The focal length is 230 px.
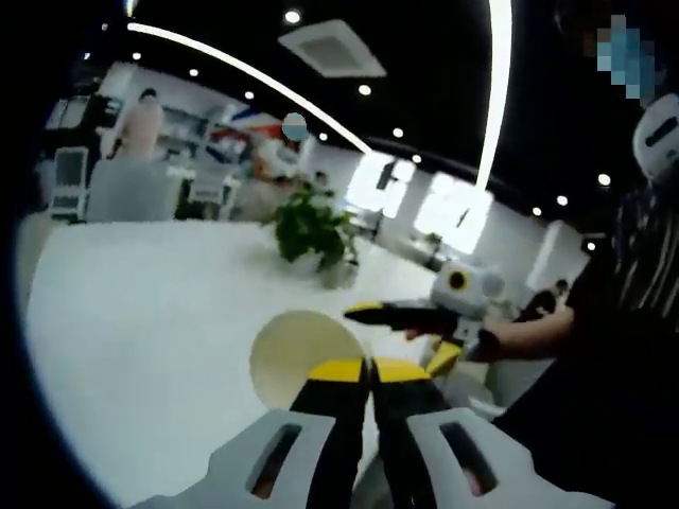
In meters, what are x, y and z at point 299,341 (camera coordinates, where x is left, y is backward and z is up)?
(0.034, -0.115, -0.044)

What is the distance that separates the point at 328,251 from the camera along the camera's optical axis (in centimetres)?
86.5

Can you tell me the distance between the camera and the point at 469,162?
13.323ft

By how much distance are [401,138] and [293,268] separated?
15.548 ft

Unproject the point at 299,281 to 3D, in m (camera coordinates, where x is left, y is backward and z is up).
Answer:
(0.236, -0.835, -0.080)

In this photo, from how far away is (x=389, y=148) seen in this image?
5.205 m

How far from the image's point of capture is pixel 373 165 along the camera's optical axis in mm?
5460

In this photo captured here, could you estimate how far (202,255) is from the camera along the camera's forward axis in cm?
68.1

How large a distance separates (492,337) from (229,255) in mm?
888

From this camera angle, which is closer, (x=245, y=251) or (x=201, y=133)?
(x=245, y=251)

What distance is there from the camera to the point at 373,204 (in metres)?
5.461

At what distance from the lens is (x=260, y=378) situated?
0.114m

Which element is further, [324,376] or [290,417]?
[324,376]

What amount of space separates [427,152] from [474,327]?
4956 millimetres

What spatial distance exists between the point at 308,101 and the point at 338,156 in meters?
2.526

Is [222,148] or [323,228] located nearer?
[323,228]

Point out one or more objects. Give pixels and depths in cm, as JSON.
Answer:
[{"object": "paper cup", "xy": [302, 355], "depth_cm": 11.3}]

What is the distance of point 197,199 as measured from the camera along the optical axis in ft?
7.048
